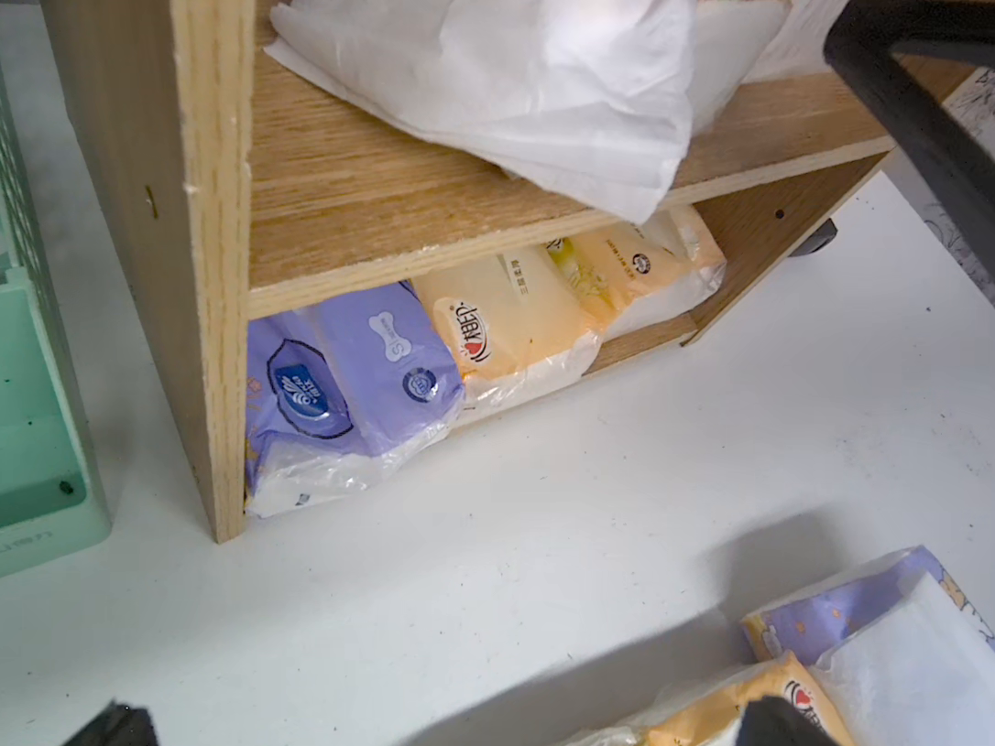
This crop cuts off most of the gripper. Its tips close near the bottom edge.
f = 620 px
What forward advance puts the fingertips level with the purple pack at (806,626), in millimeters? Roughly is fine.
147
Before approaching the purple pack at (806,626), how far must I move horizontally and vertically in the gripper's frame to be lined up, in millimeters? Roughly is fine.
167 right and 140 down
